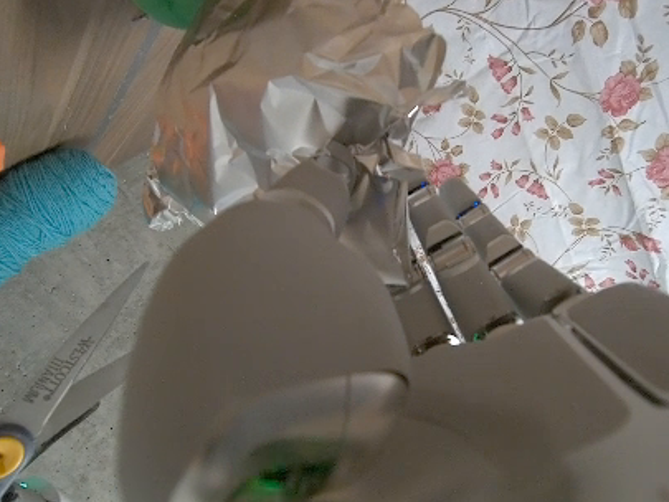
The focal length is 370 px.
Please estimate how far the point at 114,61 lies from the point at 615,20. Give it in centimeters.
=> approx. 56.7 centimeters
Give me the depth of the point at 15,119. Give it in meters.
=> approx. 0.429 meters
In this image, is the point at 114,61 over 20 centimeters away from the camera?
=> yep
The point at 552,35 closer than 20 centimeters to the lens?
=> nope
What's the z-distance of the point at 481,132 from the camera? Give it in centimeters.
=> approx. 57.2 centimeters
